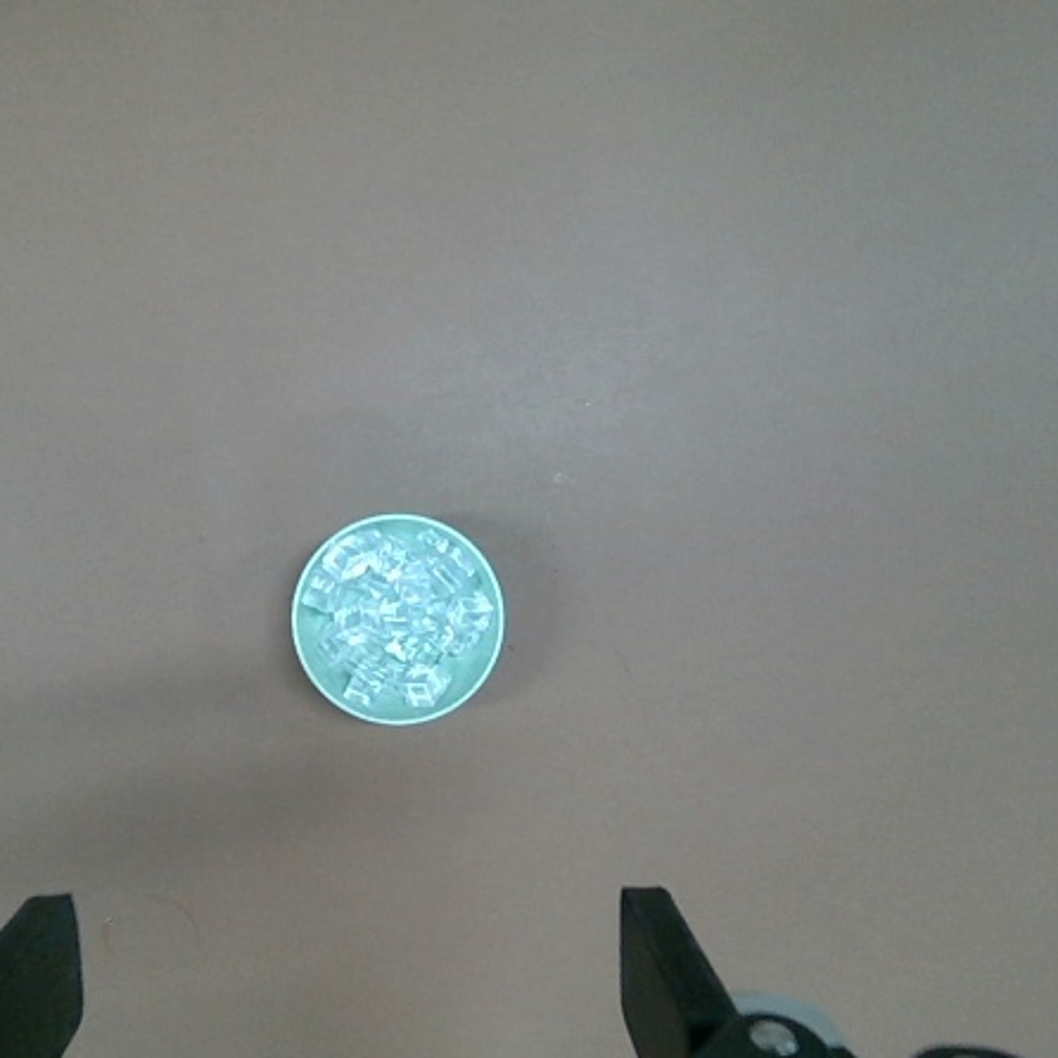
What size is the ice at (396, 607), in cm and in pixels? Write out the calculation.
Real size ≈ 12.0 cm
Endpoints: (359, 531), (441, 697)
Size in pixels = √((441 − 359)² + (697 − 531)²) = 185 px
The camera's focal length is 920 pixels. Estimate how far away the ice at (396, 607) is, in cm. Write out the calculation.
Distance = focal length × real size ÷ size in pixels = 920 × 12.0 ÷ 185 = 59.7 cm
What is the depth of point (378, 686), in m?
0.60
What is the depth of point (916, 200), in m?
0.61
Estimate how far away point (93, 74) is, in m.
0.61
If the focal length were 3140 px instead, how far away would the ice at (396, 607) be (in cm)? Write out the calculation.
Distance = focal length × real size ÷ size in pixels = 3140 × 12.0 ÷ 185 = 203.7 cm
